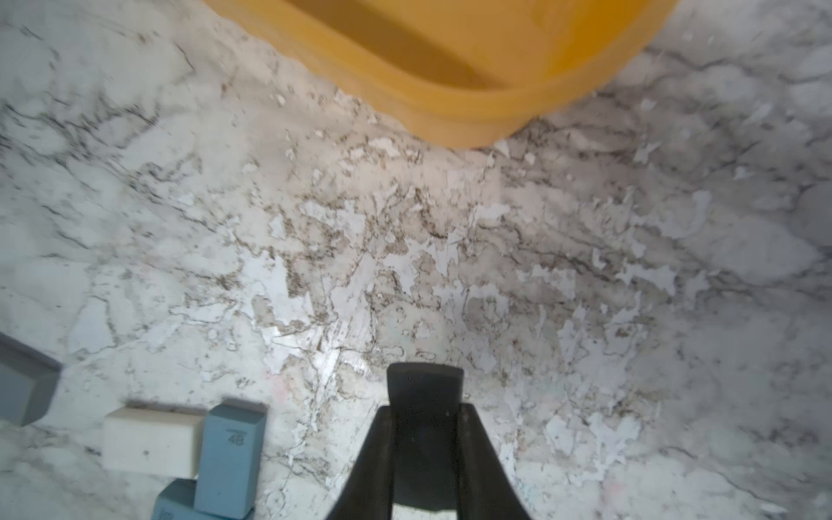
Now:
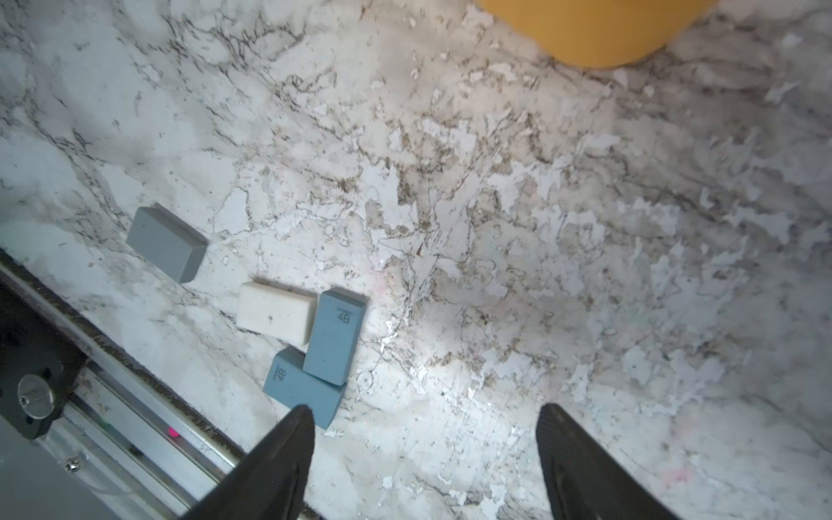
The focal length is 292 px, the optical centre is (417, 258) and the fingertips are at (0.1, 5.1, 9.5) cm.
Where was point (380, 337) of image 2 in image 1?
[287, 449]
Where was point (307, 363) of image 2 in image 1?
[199, 500]
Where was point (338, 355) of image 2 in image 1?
[235, 483]
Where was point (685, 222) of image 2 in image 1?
[582, 285]
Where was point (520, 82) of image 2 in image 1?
[403, 157]
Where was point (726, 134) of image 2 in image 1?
[606, 196]
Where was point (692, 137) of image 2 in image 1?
[576, 200]
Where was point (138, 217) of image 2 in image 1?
out of view
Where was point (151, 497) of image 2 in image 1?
out of view
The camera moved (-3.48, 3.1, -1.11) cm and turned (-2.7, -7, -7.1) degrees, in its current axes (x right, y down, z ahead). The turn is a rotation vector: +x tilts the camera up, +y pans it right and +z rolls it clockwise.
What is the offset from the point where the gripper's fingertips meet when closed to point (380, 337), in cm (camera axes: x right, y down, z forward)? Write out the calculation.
In image 1: (287, 449)
Lens distortion: small, but non-square pixels can throw off triangulation
Estimated depth ~ 16.6 cm
Right of the camera ~ -2.1 cm
Down from the camera ~ 4.2 cm
From the fingertips = (right, down, depth) - fingertips = (-2.1, 4.2, 16.6) - (0.1, 5.1, 9.5) = (-2.2, -0.9, 7.1) cm
Between the fingers? no
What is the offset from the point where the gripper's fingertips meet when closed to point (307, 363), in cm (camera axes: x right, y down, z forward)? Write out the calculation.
In image 1: (199, 500)
Lens distortion: small
With the camera's turn undone = (199, 500) rotated by (2.7, 7, 7.1) degrees = (233, 437)
Shift in x = 233 - 307 = -74 px
Pixels from centre = 233 - 417 = -184 px
Depth = (focal length * move right - pixels from centre * move ahead) / shift = (292 * (-3.48) - (-184) * (-1.11)) / (-74) = (-1016.16 - 204.24) / (-74) = -1220.4 / (-74) = 16.5 cm
Right of the camera ~ -6.2 cm
Down from the camera ~ 5.6 cm
From the fingertips = (right, down, depth) - fingertips = (-6.2, 5.6, 16.5) - (0.1, 5.1, 9.5) = (-6.3, 0.5, 7.0) cm
Between the fingers? no
